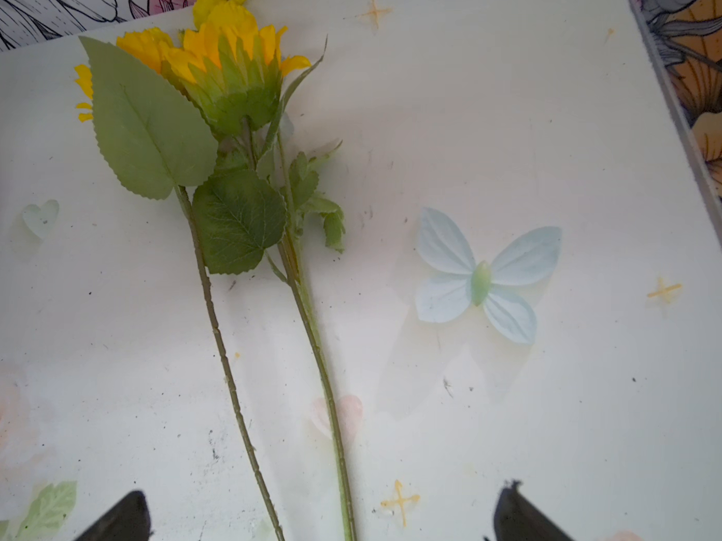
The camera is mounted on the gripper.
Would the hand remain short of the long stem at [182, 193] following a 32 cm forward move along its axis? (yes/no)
No

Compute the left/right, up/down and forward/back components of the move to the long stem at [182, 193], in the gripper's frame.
96 mm left / 46 mm up / 180 mm forward

